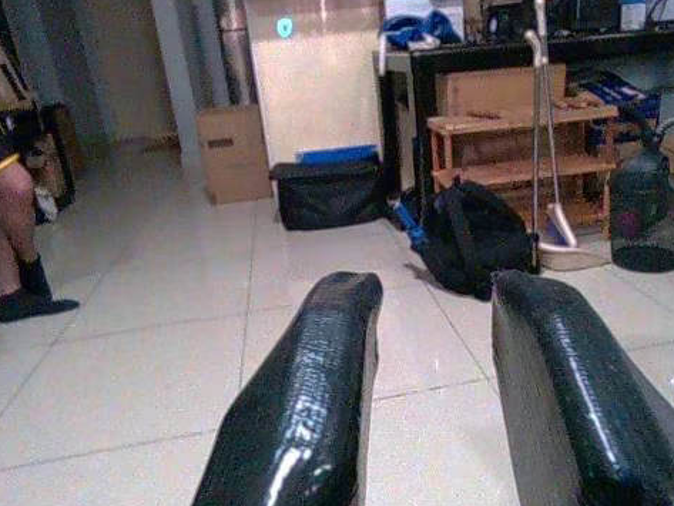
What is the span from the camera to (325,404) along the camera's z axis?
0.204 ft

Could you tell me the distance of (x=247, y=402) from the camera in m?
0.065

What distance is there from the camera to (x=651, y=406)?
0.197ft

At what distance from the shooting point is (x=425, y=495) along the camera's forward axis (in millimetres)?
976

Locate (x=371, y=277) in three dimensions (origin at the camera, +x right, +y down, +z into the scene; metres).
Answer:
(0.007, 0.005, 0.110)

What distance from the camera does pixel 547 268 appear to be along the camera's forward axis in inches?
67.43

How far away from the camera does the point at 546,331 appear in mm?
72

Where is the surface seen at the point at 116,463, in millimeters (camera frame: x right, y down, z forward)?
(-423, 407, 1177)

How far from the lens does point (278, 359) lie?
69 mm

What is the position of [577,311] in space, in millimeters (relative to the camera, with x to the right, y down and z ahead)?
(32, 8, 75)

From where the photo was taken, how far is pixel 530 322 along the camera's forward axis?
76mm

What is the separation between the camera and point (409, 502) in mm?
969
